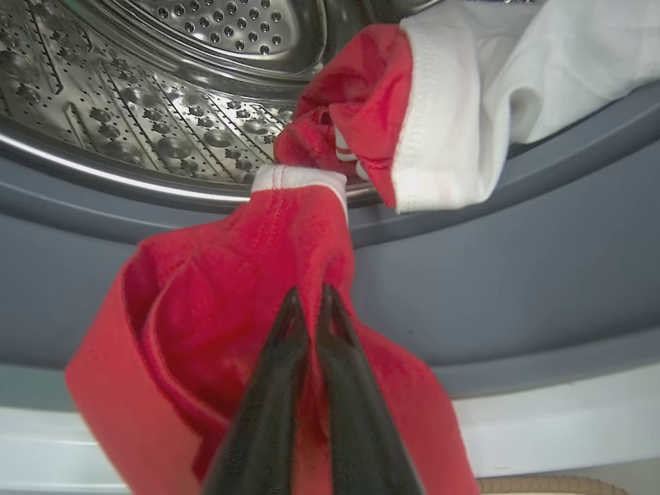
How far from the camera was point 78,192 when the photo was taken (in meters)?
0.12

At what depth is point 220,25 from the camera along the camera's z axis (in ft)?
1.12

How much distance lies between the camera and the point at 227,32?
345 mm

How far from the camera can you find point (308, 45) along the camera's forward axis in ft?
1.19

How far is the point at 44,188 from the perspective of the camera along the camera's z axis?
0.374 ft

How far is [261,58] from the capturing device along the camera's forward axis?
36.2cm

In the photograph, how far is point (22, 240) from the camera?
0.349 feet

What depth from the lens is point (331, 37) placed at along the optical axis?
1.169ft
